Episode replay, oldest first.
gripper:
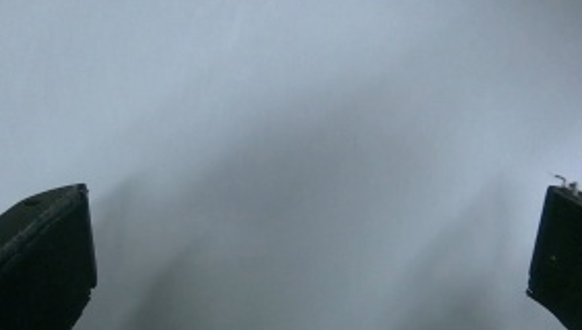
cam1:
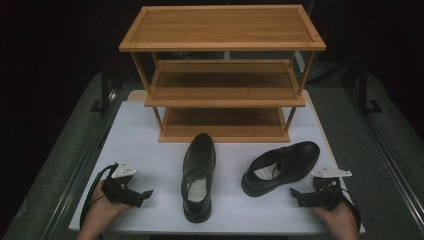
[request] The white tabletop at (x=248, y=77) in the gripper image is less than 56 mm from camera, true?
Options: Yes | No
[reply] No
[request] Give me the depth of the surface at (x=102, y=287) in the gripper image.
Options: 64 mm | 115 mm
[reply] 115 mm
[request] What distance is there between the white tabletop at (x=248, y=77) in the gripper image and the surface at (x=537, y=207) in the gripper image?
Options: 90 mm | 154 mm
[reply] 90 mm
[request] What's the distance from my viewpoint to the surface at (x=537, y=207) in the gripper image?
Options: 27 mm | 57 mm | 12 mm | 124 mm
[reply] 124 mm
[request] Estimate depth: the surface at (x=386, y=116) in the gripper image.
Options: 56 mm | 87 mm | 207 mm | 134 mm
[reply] 134 mm
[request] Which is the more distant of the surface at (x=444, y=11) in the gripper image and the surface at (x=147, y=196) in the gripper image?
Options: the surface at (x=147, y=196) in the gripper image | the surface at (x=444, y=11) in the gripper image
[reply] the surface at (x=444, y=11) in the gripper image
